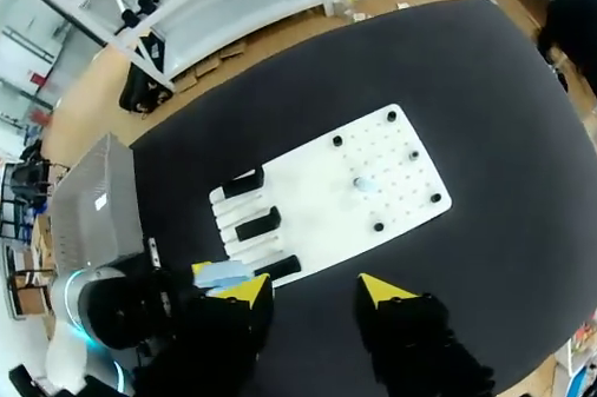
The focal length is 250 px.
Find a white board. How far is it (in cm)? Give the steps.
Location: (332, 213)
Opposite edges: (301, 146), (353, 256)
Span in the image = sqrt((353 - 301)^2 + (256 - 146)^2) = 122 px
Real span: about 15.7 cm
Depth = focal length * real span / span in the image = 250 * 15.7 / 122 = 32.2 cm
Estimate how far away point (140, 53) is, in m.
1.08
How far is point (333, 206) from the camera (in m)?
0.31
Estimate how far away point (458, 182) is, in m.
0.29
